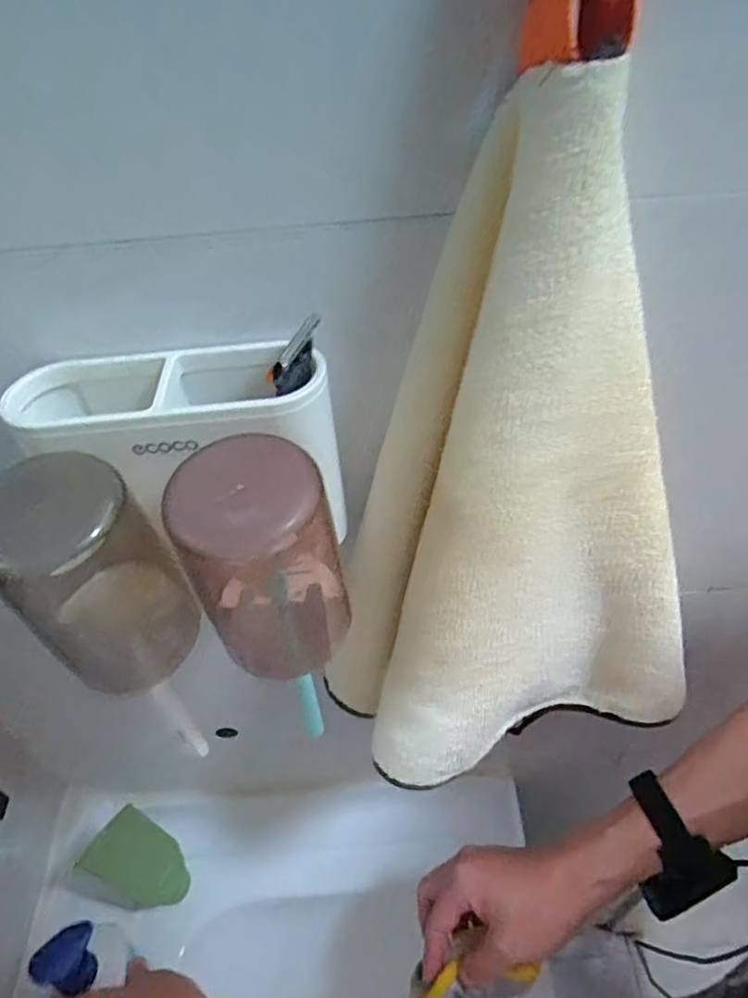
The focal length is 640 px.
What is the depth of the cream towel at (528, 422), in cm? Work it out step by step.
Edges: (550, 63), (610, 717)
Physical size ≈ 34.1 cm
Size in the image = sqrt((610 - 550)^2 + (717 - 63)^2) = 657 px
Distance from the camera = focal length * physical size / size in the image = 640 * 34.1 / 657 = 33.2 cm
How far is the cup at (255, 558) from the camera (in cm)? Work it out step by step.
Edges: (221, 439), (301, 677)
Physical size ≈ 11.6 cm
Size in the image = sqrt((301 - 221)^2 + (677 - 439)^2) = 251 px
Distance from the camera = focal length * physical size / size in the image = 640 * 11.6 / 251 = 29.6 cm
